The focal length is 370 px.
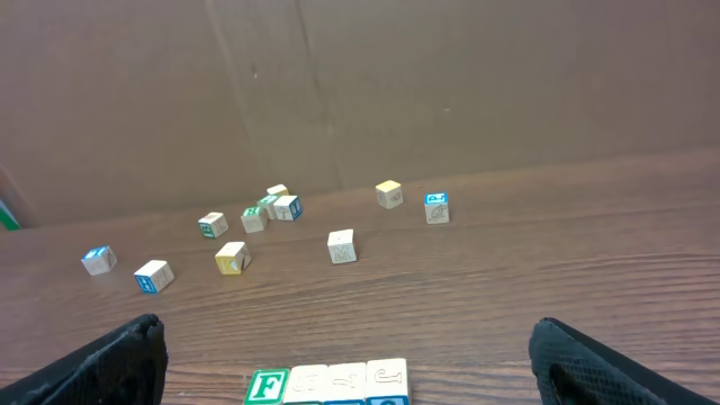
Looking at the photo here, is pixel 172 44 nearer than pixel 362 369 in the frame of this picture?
No

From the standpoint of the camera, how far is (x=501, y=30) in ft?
1.664

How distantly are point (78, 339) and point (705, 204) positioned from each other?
734mm

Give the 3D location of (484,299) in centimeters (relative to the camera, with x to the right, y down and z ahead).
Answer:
(12.2, 9.4, 34.6)

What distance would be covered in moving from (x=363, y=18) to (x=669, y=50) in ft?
1.370

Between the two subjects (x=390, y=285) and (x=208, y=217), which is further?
(x=208, y=217)

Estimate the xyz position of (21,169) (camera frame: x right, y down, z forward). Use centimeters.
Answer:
(-75.8, -7.1, 81.8)

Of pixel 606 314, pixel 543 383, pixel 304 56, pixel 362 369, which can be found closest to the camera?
pixel 543 383

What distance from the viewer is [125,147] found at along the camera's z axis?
0.723 metres

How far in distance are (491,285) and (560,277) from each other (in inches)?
2.60

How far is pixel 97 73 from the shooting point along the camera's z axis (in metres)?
0.653

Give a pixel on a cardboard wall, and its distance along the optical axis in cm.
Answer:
[451, 78], 54.7 cm

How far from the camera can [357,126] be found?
607mm

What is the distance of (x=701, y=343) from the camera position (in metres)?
0.264

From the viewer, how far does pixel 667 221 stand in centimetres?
39.4

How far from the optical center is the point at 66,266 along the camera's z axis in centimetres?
60.7

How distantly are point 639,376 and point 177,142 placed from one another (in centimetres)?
75.0

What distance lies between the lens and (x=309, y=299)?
0.401 meters
